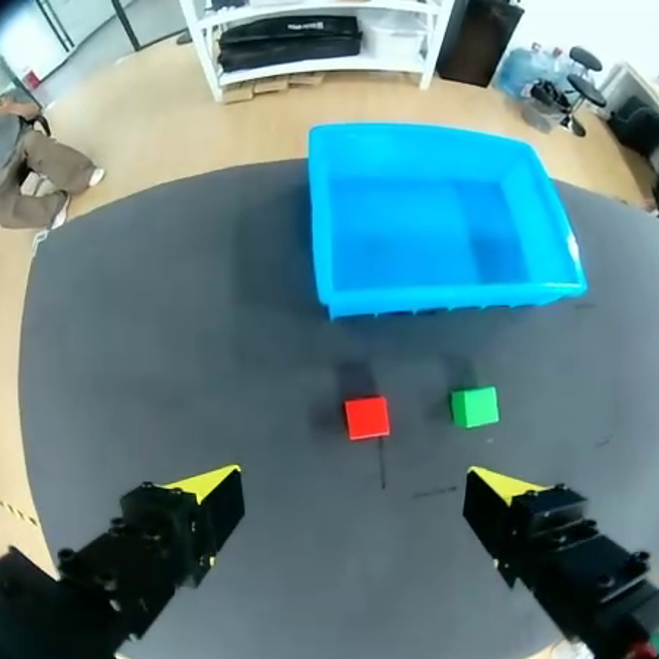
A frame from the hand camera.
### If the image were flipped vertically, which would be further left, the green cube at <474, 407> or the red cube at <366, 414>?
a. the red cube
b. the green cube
a

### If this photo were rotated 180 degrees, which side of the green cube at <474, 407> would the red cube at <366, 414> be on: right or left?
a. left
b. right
b

